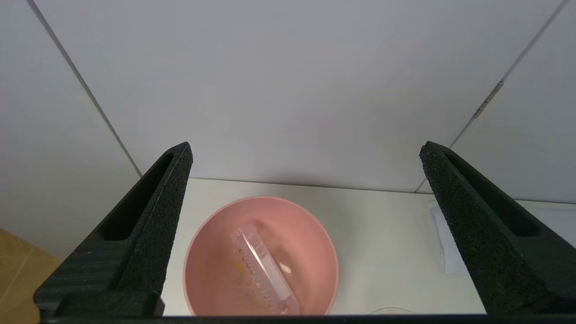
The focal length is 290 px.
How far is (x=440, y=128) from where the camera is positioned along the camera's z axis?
32.0 centimetres

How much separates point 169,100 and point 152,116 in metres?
0.036

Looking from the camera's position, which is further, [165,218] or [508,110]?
[508,110]

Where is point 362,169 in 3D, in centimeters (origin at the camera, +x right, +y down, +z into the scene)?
(10.4, 1.3, 38.9)

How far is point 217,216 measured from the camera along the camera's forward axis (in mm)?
314

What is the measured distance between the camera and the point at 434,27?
228 mm

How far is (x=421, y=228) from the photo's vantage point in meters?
0.392

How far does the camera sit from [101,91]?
0.935ft

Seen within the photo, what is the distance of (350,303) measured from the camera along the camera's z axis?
0.334 m

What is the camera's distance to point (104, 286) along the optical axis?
60 mm

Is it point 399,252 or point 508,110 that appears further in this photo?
point 399,252

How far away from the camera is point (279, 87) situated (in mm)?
282

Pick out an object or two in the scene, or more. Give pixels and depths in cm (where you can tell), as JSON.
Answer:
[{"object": "clear tube", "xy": [263, 269]}, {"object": "pink bowl", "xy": [306, 242], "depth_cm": 33.3}]

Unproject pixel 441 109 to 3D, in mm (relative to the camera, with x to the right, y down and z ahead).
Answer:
(160, -52, 297)

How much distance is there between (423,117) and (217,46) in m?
0.219

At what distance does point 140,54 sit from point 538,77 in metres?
0.357

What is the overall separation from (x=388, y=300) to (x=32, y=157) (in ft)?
1.593

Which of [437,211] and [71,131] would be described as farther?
[437,211]
